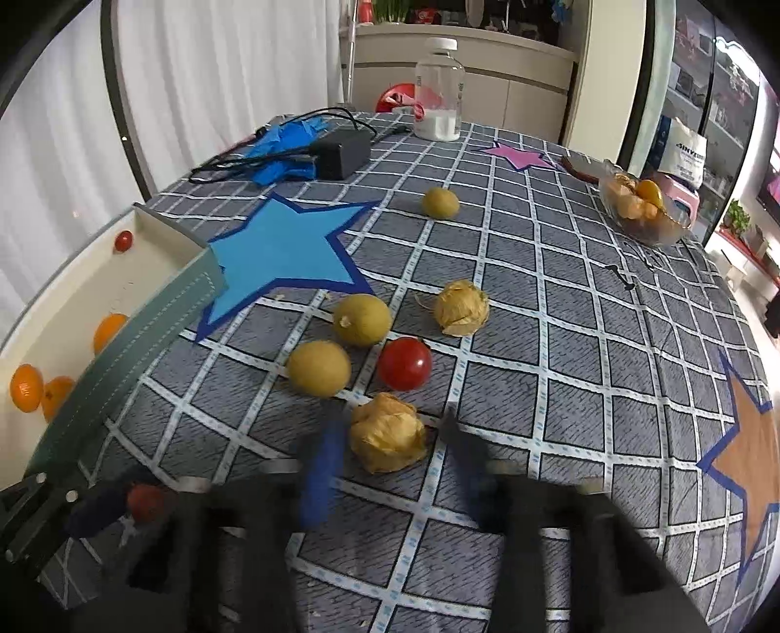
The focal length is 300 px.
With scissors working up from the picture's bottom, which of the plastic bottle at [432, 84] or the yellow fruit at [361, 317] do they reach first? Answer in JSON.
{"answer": "the yellow fruit"}

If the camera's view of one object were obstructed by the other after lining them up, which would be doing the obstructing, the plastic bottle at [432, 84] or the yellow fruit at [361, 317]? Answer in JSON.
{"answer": "the yellow fruit"}

